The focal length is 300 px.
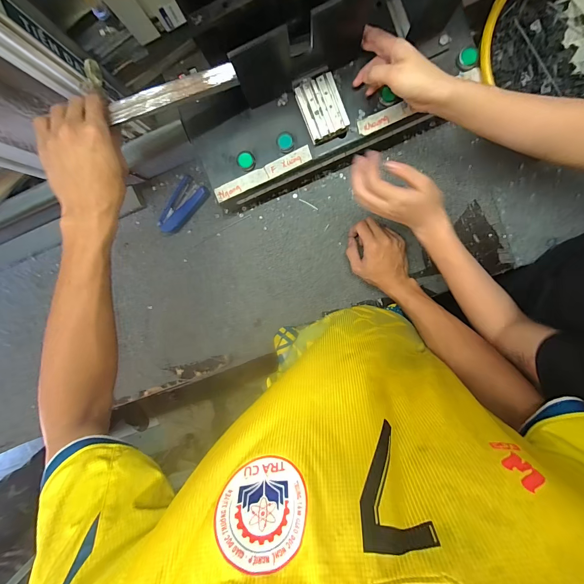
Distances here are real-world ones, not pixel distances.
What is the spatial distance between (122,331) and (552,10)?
87.7cm

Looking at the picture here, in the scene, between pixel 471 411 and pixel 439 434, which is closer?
pixel 439 434

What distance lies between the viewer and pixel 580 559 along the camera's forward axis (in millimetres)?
164

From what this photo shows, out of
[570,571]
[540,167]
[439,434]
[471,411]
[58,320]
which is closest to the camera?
[570,571]

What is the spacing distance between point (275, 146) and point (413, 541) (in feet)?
1.632

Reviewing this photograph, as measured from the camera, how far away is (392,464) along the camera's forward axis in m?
0.226

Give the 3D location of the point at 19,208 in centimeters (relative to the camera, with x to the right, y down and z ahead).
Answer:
(-49.8, -15.2, 55.5)

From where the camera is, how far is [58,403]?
1.091 ft

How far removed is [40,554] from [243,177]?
18.98 inches

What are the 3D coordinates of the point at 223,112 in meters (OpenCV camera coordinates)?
(-0.110, -0.288, 0.487)

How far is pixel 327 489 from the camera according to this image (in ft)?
0.679

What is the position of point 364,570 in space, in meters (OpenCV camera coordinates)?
(0.041, 0.158, 0.172)

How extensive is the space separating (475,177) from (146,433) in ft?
5.759

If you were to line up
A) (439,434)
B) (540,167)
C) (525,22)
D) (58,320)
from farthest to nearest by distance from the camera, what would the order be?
(540,167)
(525,22)
(58,320)
(439,434)

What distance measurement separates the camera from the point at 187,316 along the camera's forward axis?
616 mm

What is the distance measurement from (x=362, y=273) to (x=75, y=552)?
19.09 inches

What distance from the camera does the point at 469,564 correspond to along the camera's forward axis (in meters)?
0.166

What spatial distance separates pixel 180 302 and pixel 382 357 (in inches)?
16.71

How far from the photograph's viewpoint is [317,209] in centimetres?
57.1

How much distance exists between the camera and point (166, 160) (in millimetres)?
511

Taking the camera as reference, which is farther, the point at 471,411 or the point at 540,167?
the point at 540,167

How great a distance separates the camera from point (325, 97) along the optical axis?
44.9 centimetres
